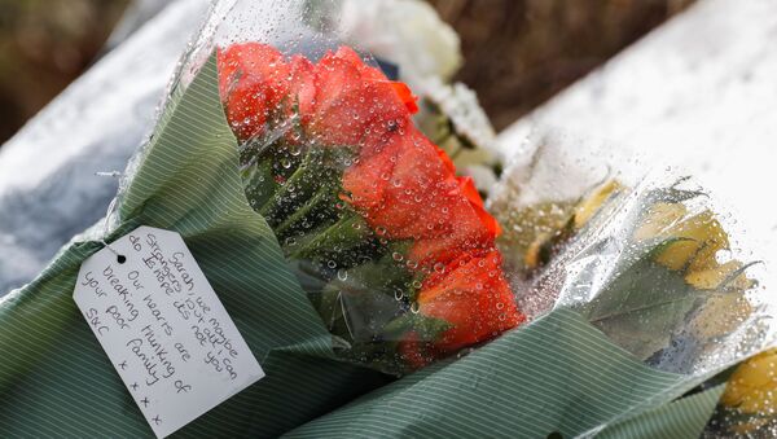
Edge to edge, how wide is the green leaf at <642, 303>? about 1.8in
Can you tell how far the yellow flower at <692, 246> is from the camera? about 28.0in
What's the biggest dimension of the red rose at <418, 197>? about 3.0in
